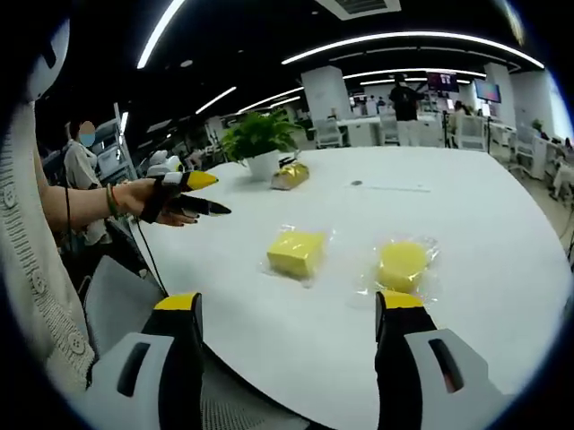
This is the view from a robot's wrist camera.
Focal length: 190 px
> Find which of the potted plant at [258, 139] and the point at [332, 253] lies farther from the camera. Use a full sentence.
Between the potted plant at [258, 139] and the point at [332, 253], the more distant from the lens is the potted plant at [258, 139].
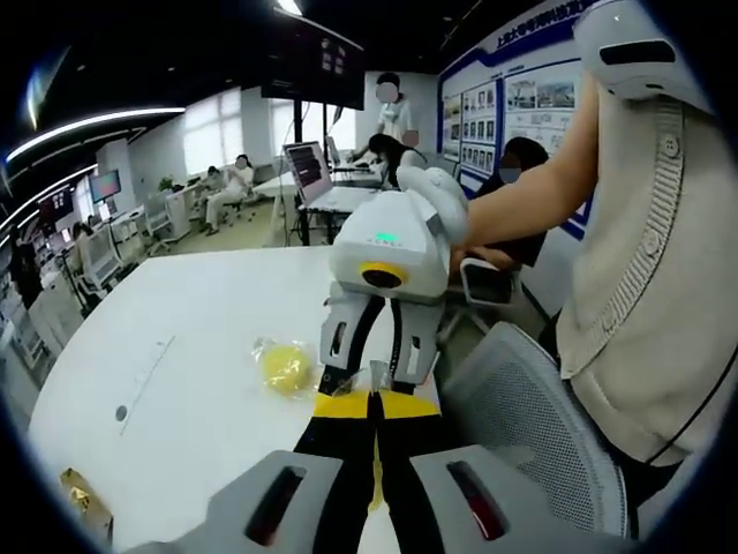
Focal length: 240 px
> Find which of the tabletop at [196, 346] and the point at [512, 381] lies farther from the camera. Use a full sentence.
Between the tabletop at [196, 346] and the point at [512, 381], the more distant from the lens is the tabletop at [196, 346].
